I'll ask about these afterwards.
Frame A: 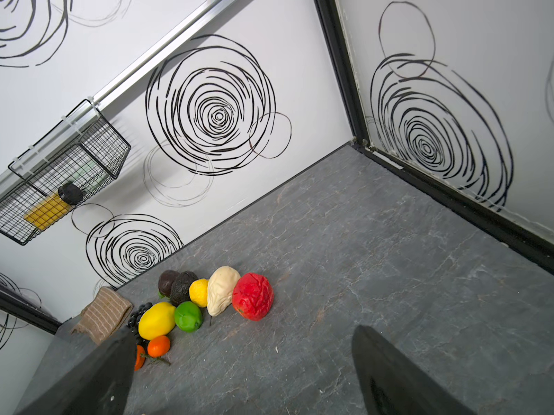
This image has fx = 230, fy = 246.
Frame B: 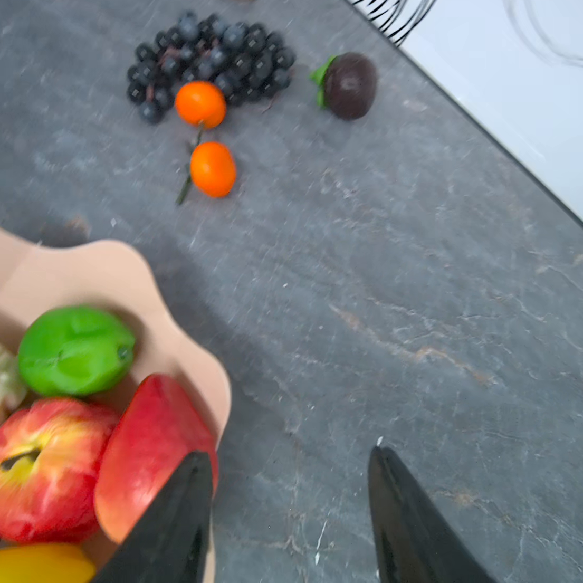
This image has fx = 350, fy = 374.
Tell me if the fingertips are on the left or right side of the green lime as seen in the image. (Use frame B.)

right

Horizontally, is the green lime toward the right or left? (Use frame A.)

left

